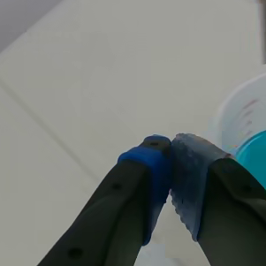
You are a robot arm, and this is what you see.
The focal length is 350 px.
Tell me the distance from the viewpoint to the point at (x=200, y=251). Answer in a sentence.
Measured from the camera, the point at (x=200, y=251) is 25.9 cm away.

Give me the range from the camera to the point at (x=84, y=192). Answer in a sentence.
In camera coordinates, the point at (x=84, y=192) has a depth of 31.7 cm.

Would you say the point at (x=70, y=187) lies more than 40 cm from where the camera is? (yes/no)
no

